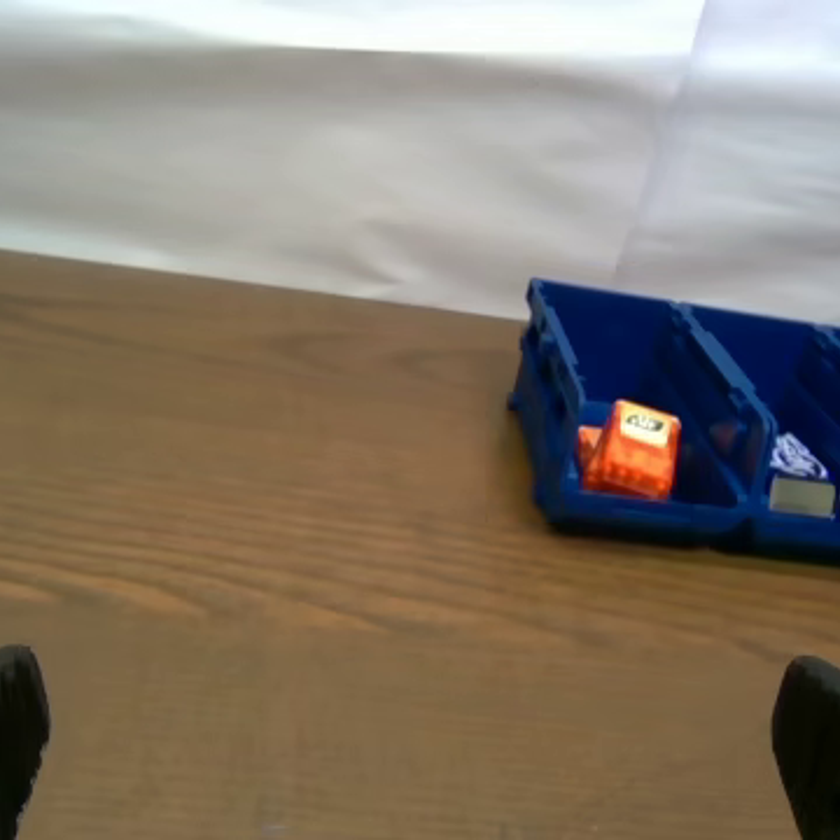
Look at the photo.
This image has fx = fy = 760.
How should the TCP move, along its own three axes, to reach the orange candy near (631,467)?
10.3 cm right, 11.9 cm down, 27.0 cm forward
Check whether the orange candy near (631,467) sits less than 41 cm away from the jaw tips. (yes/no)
yes
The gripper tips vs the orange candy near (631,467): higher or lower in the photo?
lower
